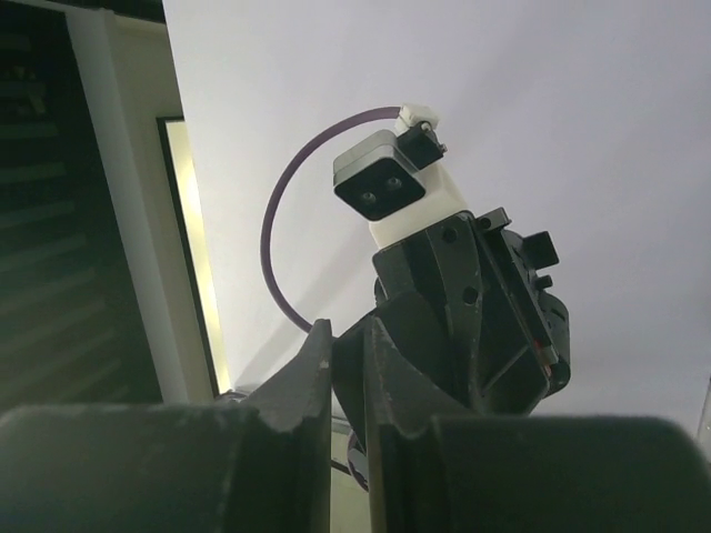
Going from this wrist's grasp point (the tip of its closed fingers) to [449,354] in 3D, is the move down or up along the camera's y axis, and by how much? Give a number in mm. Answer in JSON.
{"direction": "down", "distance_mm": 21}

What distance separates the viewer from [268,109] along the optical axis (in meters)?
0.760

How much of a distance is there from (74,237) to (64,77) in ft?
2.518

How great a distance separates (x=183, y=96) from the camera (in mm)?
821

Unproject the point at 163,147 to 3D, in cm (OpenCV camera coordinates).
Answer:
(-106.4, -69.0, 237.6)

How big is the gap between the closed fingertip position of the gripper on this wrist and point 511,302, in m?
0.109

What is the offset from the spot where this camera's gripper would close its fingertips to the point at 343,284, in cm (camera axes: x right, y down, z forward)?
(-2.3, 0.6, 66.9)

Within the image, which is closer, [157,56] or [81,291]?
[81,291]

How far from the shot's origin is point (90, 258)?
7.072 ft

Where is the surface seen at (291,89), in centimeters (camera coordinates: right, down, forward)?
(-11.0, -30.9, 73.0)

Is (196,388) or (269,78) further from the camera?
(196,388)

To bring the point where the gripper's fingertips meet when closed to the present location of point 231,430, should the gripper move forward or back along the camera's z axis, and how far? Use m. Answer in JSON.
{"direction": "back", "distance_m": 0.117}

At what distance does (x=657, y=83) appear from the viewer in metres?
0.544

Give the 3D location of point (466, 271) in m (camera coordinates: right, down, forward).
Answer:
(0.054, 0.000, 0.213)

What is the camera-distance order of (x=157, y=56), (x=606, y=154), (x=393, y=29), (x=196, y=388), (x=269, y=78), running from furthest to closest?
(x=196, y=388) → (x=157, y=56) → (x=269, y=78) → (x=393, y=29) → (x=606, y=154)

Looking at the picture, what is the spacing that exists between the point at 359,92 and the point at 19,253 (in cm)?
187.4

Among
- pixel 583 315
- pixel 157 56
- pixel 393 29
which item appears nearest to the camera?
pixel 393 29

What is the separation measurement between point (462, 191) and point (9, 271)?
1983 millimetres

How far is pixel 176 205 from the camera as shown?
246.1cm

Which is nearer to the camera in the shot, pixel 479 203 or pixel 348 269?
pixel 479 203

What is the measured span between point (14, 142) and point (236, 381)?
1.673 meters

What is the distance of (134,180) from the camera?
2188 mm

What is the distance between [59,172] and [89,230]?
11.72 inches

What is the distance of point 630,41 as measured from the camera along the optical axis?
53.9 cm

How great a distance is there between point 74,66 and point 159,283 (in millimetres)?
1137

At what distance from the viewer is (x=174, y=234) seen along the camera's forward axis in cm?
245.6

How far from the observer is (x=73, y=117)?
6.903 ft
